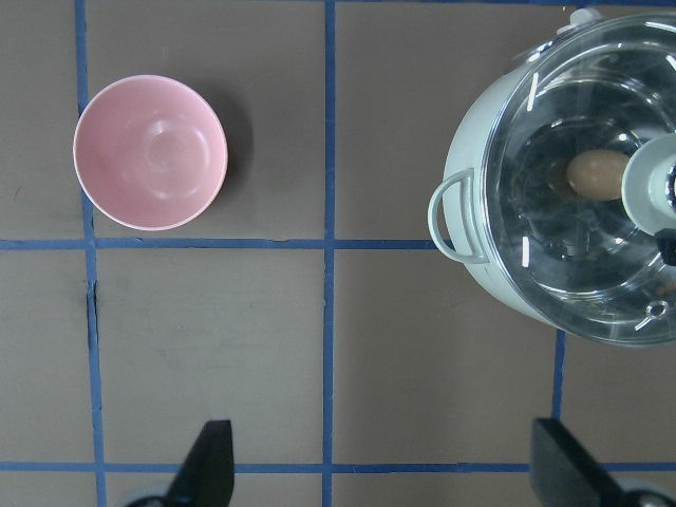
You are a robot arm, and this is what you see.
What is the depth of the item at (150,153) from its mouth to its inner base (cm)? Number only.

5

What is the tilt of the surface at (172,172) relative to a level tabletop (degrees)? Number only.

1

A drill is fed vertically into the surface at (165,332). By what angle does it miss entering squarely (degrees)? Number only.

0

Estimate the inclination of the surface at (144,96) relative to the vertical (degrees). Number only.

29

